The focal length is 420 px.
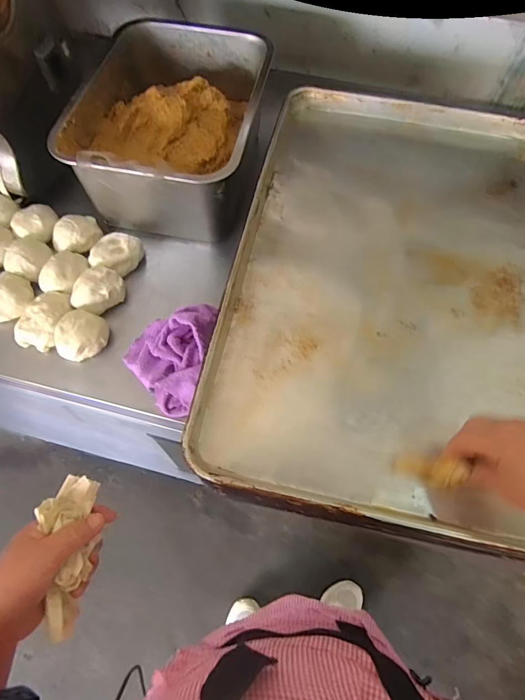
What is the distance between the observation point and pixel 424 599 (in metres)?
1.17

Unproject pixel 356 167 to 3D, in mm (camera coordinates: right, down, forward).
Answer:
(139, -268, 610)

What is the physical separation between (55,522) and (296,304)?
33.6cm

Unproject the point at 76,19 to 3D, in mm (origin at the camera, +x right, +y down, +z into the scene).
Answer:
(-410, -727, 914)

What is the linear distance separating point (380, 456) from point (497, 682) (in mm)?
1123

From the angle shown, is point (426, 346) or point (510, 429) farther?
point (426, 346)

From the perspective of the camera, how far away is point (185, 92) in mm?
661

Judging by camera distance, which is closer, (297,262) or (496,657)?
(297,262)

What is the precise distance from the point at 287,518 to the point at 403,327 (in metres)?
0.92

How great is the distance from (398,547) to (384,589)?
11.6 centimetres

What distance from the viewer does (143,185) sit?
1.878ft

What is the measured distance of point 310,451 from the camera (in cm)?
43.6

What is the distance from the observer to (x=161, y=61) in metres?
0.72

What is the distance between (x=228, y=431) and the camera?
0.43m

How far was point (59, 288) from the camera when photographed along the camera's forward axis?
0.62 metres

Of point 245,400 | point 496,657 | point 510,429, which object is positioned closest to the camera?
point 510,429

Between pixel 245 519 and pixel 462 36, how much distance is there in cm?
125.4

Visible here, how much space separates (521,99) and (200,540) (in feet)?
4.40

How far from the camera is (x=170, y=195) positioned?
0.59m

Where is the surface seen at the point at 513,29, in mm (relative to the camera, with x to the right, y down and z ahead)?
(458, -585, 758)

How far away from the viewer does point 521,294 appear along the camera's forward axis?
51.6 cm

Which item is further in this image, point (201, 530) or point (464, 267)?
point (201, 530)

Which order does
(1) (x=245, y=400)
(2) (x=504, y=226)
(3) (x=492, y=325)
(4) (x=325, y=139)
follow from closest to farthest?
(1) (x=245, y=400), (3) (x=492, y=325), (2) (x=504, y=226), (4) (x=325, y=139)
